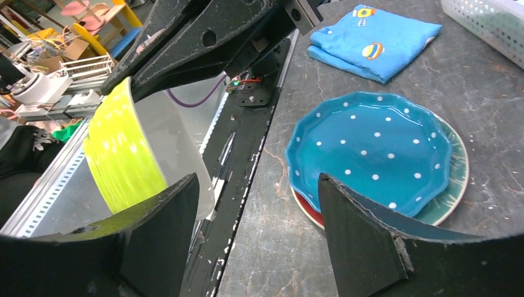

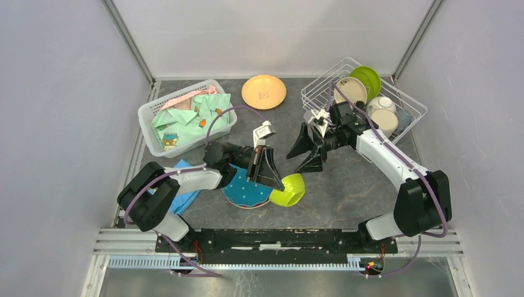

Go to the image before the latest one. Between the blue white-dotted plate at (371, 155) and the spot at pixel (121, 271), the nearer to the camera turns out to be the spot at pixel (121, 271).
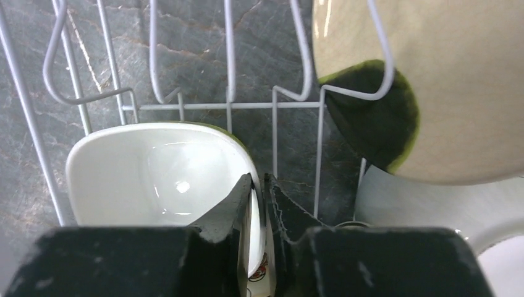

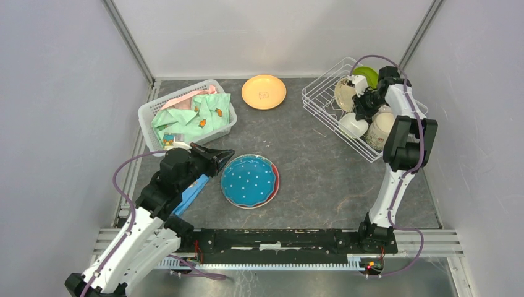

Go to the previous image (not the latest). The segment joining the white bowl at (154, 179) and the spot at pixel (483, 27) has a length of 18.5 centimeters.
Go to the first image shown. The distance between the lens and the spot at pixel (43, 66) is 278.8 centimeters.
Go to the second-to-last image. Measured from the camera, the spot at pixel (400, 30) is 12.2 centimeters away.
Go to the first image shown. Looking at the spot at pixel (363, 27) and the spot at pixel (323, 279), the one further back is the spot at pixel (363, 27).
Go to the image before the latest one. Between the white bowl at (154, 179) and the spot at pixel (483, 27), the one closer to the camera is the spot at pixel (483, 27).
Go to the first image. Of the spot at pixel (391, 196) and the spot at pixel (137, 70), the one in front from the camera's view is the spot at pixel (137, 70).
